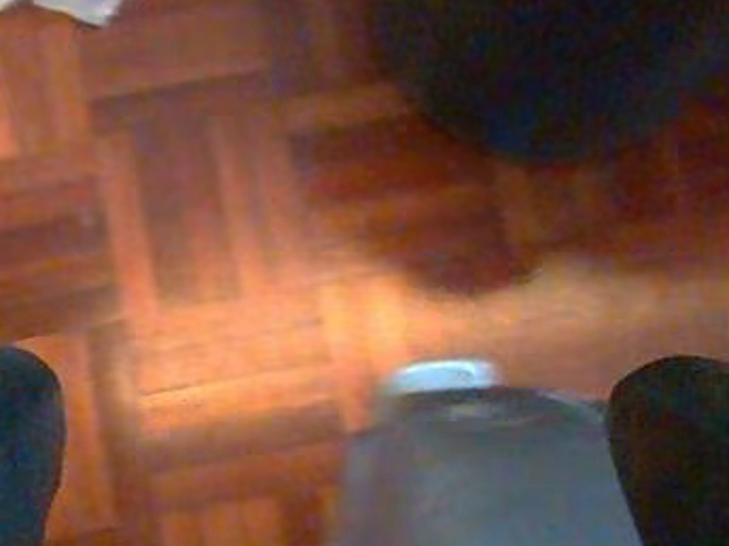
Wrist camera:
distance from camera to the point at column 45, row 191?
A: 615 millimeters
B: 155 millimeters
C: 78 millimeters
D: 309 millimeters
A
Depth estimate for the point at column 405, row 301, please.
A: 185 millimeters
B: 614 millimeters
C: 336 millimeters
B
How far is the point at column 98, row 252 from where the picture was taken?
A: 608 millimeters
B: 2900 millimeters
C: 1723 millimeters
D: 1024 millimeters
A
depth from camera for the point at column 717, row 341
A: 289 millimeters
B: 133 millimeters
C: 629 millimeters
D: 61 millimeters
C
Distance between the point at column 45, row 191 and the point at column 191, row 252 please
A: 117 millimeters
B: 37 millimeters
C: 66 millimeters
D: 207 millimeters
A
Now find how far the point at column 232, row 144 is from the point at column 717, row 341.
A: 651 millimeters
B: 370 millimeters
B
